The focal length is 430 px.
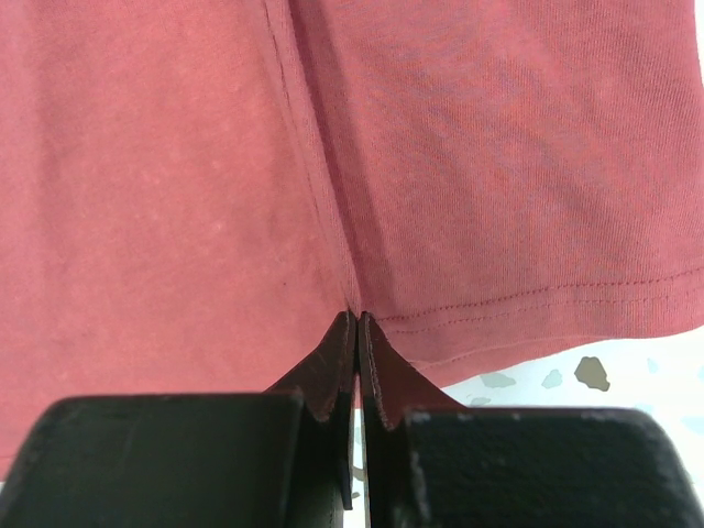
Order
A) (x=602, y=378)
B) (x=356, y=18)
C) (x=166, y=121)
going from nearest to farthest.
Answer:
(x=356, y=18), (x=166, y=121), (x=602, y=378)

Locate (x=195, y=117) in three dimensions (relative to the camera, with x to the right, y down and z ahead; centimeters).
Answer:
(-5.4, -5.0, 13.9)

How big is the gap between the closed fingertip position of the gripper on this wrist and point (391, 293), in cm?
1.6

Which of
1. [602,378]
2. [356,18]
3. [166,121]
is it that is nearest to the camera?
[356,18]

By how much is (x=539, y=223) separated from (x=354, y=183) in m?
0.061

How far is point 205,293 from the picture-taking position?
168 mm

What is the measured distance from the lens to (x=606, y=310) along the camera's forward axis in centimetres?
14.2

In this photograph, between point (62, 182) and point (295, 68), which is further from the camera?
point (62, 182)

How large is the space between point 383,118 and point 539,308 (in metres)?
0.082

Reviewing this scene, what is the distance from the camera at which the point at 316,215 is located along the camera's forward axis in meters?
0.147

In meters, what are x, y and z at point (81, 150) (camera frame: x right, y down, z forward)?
(-0.096, -0.041, 0.147)

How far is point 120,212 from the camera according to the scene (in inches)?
6.14

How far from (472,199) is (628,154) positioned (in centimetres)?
4.6

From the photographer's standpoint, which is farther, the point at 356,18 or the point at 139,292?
the point at 139,292

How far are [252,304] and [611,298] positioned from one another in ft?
0.417

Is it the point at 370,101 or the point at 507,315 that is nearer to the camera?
the point at 370,101

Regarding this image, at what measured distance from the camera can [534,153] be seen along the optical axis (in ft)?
0.426

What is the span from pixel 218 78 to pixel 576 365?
0.165 m

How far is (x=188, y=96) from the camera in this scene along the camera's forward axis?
5.36 inches

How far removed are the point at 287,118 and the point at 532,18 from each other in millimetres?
74

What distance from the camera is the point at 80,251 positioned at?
16.4 centimetres

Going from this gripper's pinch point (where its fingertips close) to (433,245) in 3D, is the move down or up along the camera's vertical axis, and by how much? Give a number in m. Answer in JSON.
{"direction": "up", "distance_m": 0.026}

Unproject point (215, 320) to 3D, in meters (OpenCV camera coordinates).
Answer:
(-0.059, 0.020, 0.174)

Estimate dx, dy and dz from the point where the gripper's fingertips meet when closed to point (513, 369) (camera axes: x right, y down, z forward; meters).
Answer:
(0.062, 0.021, 0.023)

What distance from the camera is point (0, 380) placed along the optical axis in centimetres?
19.8

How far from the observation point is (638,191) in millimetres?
127

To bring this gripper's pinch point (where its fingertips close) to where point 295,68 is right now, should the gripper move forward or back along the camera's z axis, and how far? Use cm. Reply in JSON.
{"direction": "back", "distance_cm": 2.9}
